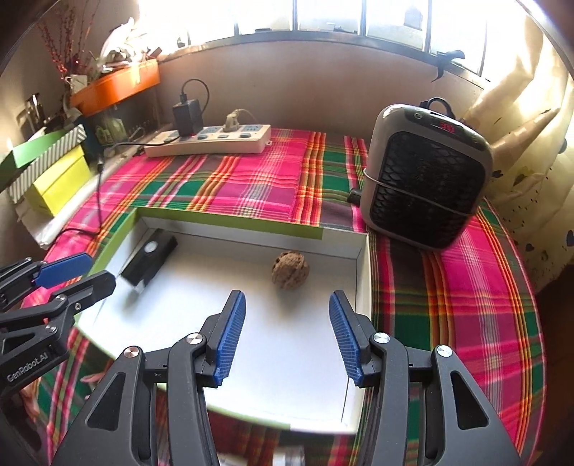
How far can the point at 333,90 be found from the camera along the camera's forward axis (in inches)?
14.71

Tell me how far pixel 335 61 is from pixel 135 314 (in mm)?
515

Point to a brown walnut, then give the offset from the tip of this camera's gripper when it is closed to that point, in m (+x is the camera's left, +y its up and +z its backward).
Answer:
(290,270), offset (-0.003, 0.015, -0.032)

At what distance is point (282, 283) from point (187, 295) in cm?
8.4

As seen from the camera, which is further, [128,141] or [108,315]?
[128,141]

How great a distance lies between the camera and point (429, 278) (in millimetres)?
182

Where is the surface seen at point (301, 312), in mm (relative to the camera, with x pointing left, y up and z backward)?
(-13, -56, -165)

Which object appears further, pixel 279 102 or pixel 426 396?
pixel 279 102

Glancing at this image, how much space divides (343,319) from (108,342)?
0.201m

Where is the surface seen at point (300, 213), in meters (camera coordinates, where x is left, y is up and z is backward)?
(-0.016, 0.030, -0.241)

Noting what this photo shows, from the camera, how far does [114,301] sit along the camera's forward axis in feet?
0.542

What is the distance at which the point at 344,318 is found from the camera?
9.1 cm

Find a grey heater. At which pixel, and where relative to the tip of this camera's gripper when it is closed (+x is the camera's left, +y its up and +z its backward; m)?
(425,176), offset (-0.114, 0.089, -0.019)

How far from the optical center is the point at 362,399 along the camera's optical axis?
0.093m

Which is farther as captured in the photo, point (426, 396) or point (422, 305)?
point (422, 305)

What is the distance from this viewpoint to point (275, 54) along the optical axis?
0.343 meters

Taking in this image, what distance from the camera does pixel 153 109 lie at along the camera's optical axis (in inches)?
17.81

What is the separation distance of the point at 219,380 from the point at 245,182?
25.4 cm

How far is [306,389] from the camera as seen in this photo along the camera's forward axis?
127mm
